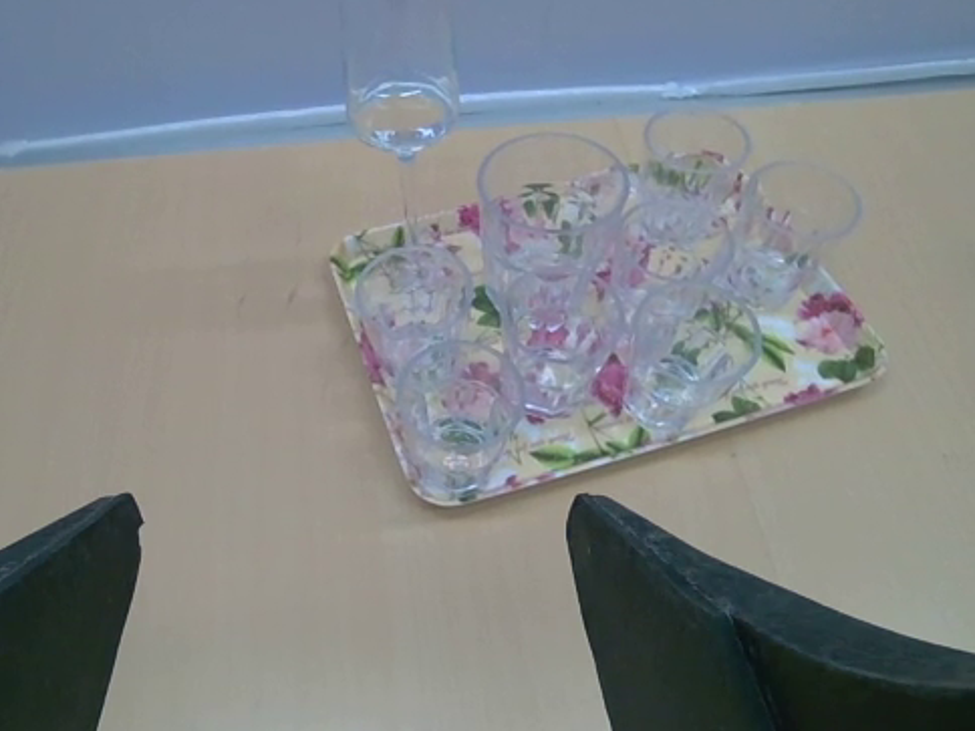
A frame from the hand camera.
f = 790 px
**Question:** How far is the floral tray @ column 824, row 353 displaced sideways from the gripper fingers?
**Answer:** Right by 274 millimetres

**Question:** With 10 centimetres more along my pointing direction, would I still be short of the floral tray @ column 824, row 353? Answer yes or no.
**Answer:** Yes

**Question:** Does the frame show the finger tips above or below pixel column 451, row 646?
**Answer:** Above

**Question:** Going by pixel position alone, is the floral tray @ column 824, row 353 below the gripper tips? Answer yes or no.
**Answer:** No

